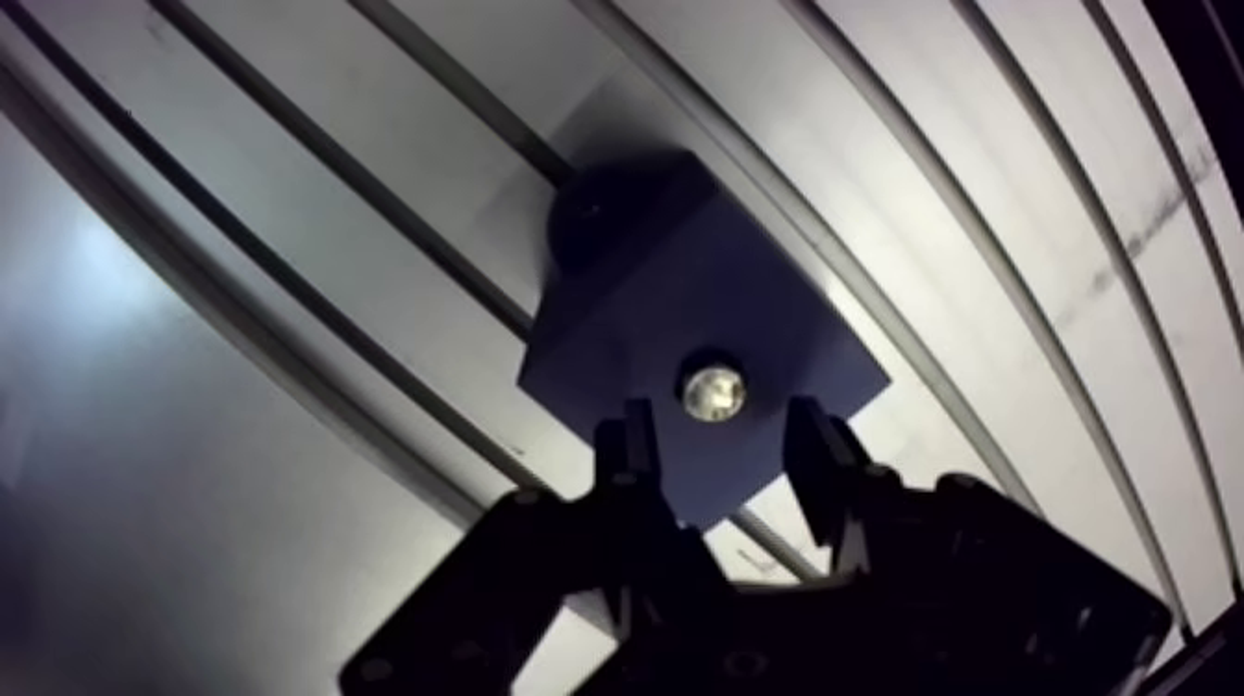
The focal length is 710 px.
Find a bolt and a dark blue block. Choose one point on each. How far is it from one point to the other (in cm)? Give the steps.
Bolt: at (713, 393), depth ≈ 18.4 cm
Dark blue block: at (630, 297), depth ≈ 17.8 cm
Gap in the image plane ≈ 3.3 cm
Depth gap = 18.4 − 17.8 = 0.6 cm
Distance = √(gap in the image plane² + depth gap²) = √(3.3² + 0.6²) = 3.4 cm
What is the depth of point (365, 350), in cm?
27.0
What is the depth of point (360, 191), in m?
0.24
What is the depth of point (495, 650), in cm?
10.3
